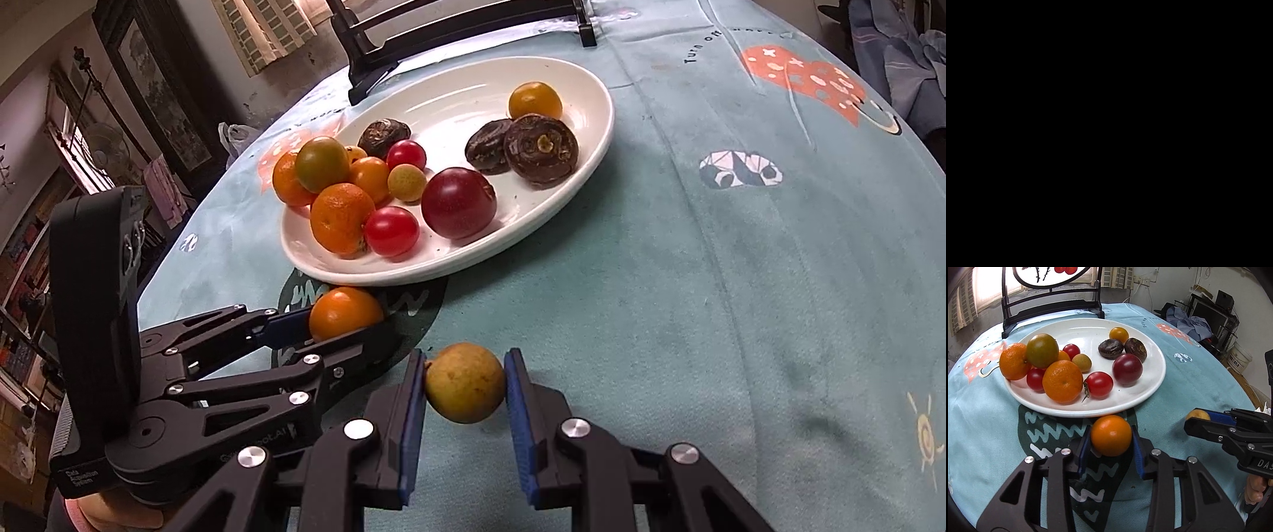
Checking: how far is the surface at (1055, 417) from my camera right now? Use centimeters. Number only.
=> 12.7
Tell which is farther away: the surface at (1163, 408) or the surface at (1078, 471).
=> surface at (1163, 408)
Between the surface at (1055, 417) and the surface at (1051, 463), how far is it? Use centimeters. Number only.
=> 7.0
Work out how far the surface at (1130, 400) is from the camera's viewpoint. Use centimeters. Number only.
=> 12.2
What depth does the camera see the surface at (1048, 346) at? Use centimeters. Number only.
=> 11.1
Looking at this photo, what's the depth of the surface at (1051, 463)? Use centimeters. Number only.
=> 6.4
